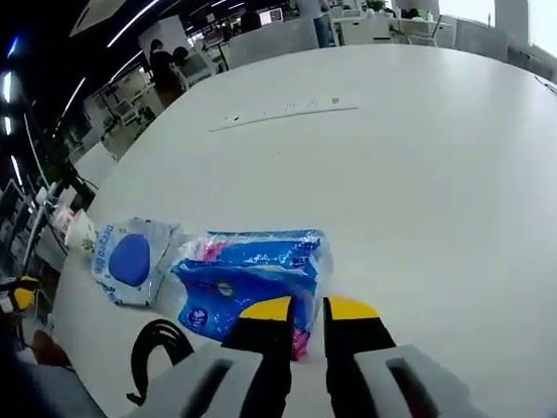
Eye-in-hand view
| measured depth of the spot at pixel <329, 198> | 8.2 inches. |
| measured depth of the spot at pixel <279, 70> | 22.7 inches. |
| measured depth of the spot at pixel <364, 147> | 9.5 inches. |
